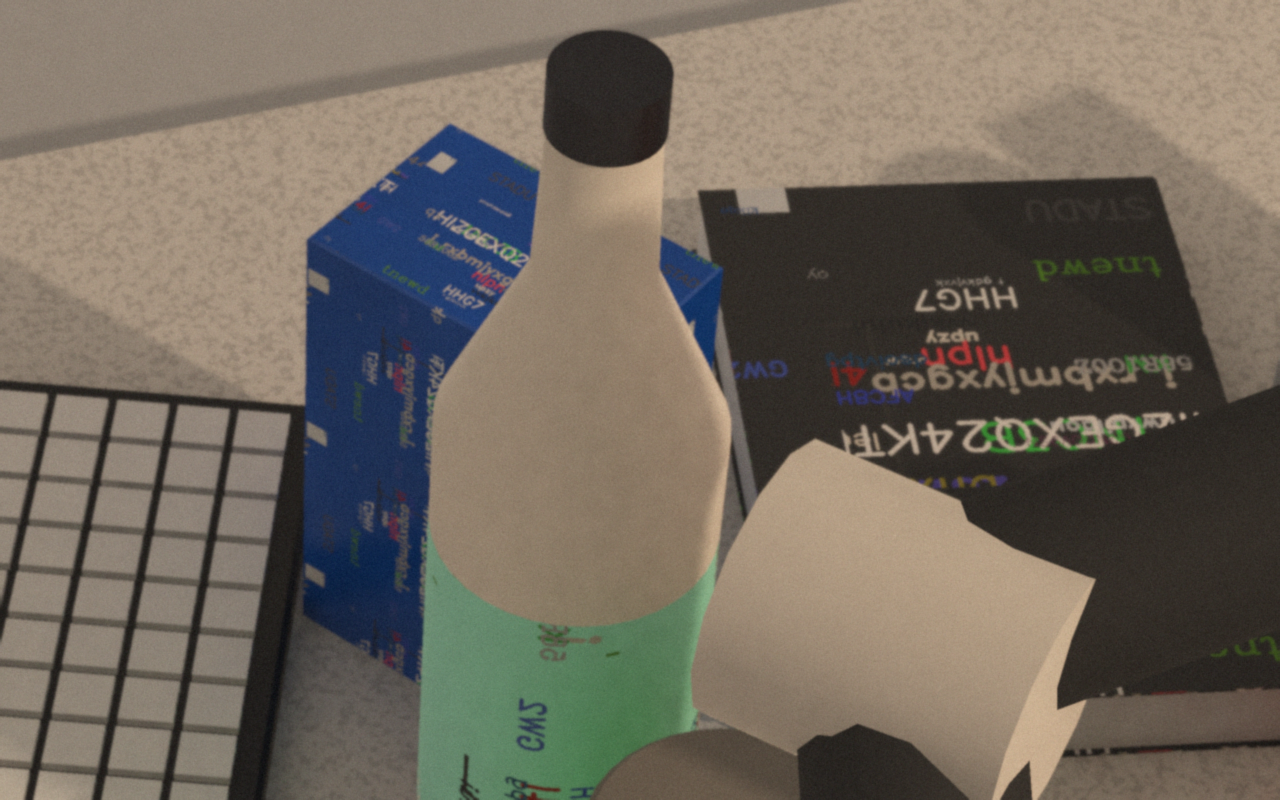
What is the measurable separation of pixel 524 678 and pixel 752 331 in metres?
0.271

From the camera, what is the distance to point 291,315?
51.12 inches

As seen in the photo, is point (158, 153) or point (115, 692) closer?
point (115, 692)

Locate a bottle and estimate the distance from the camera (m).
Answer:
(573, 470), 0.975 m

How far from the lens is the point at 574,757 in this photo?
3.415 feet

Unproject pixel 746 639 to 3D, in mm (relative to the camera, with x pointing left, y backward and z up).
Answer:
(-20, -728, -44)

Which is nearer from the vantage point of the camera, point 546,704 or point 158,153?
point 546,704

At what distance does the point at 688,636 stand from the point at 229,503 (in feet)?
0.753

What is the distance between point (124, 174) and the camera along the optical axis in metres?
1.342

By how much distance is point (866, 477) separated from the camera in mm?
741

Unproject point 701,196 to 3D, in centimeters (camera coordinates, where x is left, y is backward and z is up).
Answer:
(-2.0, -131.2, 6.7)

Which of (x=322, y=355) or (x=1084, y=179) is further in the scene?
(x=1084, y=179)

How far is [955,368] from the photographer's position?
1.261 meters

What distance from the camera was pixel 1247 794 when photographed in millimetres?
1178

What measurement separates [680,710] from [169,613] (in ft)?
0.648

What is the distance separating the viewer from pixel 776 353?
4.136 ft

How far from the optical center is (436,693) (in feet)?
3.459

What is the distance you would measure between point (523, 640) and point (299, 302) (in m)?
0.316
